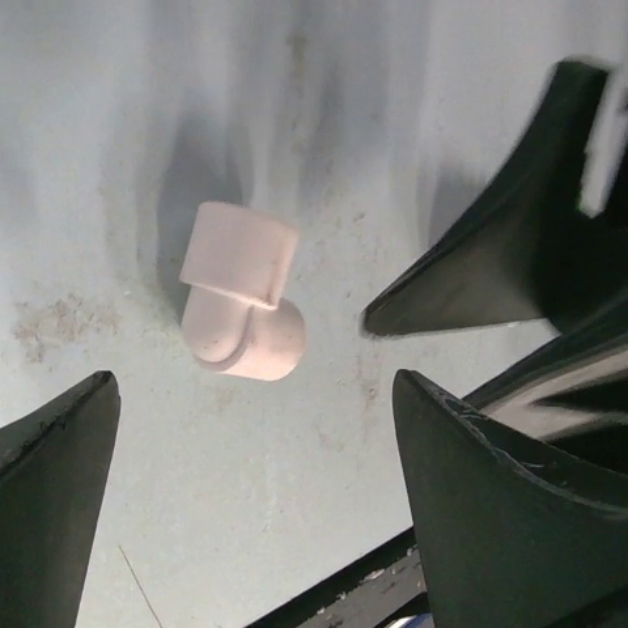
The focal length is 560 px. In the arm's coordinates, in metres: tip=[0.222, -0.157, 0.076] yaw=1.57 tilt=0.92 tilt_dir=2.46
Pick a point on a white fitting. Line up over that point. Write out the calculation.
White fitting: pixel (242, 323)
Spot straight below the gripper: (128, 331)
Gap right in the picture ≈ 0.027 m
Gap up in the picture ≈ 0.005 m
Picture right, in the arm's axes = (cos(yaw), sin(yaw)) = (cos(1.57), sin(1.57)) = (0.001, 1.000)
Picture up, in the arm's axes = (-sin(yaw), cos(yaw)) = (-1.000, 0.001)
Move = gap right * picture right + gap up * picture up = 0.027 * (0.001, 1.000) + 0.005 * (-1.000, 0.001) = (-0.005, 0.027) m
Target = tip + move = (0.222, -0.157) + (-0.005, 0.027) = (0.217, -0.130) m
Distance to move = sqrt((-0.005)^2 + 0.027^2) = 0.027 m
Lined up before moving (within 0.02 m)? 0.027 >= 0.02, so no
